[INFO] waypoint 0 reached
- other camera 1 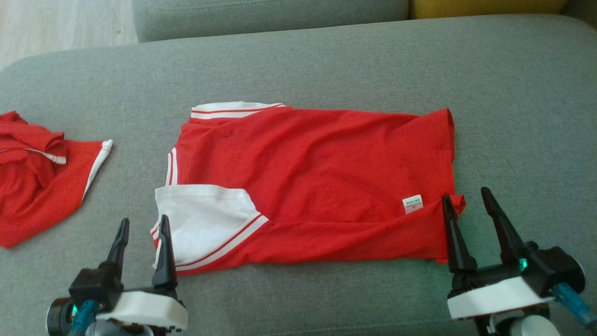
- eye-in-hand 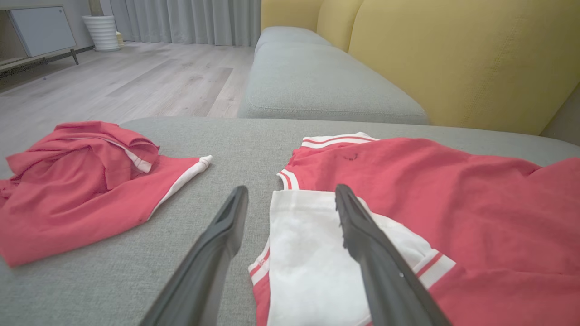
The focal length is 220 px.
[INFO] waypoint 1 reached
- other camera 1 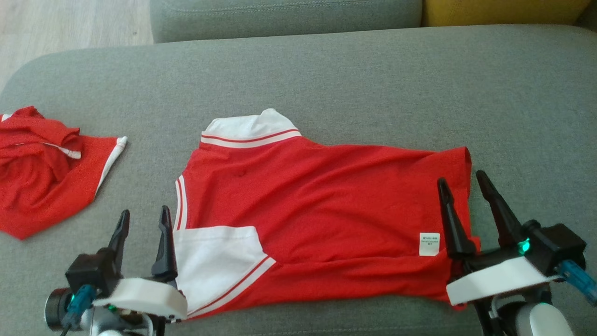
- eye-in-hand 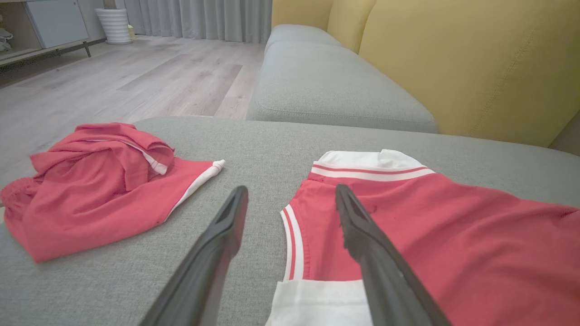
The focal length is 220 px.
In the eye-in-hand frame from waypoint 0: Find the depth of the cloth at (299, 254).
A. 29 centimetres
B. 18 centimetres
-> B.
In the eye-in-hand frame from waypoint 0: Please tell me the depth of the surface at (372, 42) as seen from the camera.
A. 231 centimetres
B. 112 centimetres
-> B.
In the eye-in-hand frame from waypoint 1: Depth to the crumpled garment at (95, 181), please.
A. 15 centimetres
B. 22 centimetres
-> B.
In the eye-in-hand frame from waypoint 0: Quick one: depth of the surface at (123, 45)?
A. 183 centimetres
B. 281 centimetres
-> B.
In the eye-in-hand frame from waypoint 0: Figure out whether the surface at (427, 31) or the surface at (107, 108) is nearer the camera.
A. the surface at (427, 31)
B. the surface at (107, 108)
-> A.
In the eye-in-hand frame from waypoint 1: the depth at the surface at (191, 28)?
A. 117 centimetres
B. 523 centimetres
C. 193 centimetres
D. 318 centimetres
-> D.
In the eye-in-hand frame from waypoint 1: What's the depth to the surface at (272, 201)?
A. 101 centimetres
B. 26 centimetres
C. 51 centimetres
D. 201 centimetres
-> B.
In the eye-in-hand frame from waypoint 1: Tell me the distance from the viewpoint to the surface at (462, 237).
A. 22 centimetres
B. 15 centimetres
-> A.
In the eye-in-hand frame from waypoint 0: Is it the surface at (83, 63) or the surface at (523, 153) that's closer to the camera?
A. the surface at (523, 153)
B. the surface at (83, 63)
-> A.
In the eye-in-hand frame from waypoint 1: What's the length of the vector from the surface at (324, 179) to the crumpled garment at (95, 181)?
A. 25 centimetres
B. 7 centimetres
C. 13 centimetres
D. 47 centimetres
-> A.
